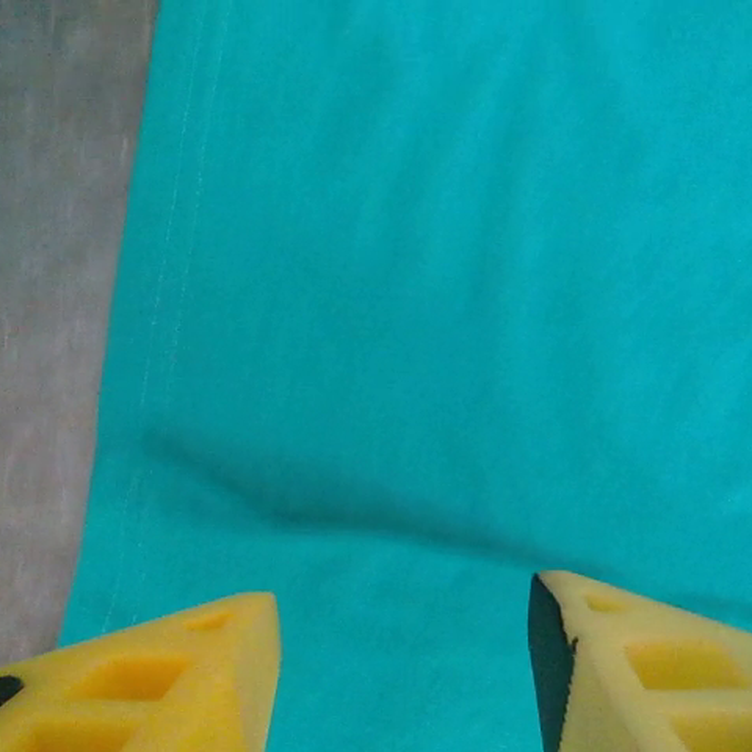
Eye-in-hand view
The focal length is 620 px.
how much do we translate the arm in the plane at right angles to the fingers to target the teal cloth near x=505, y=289
Right by 2.9 cm; up by 1.8 cm.
how far ahead of the gripper tips is the teal cloth along its axis
10.2 cm.
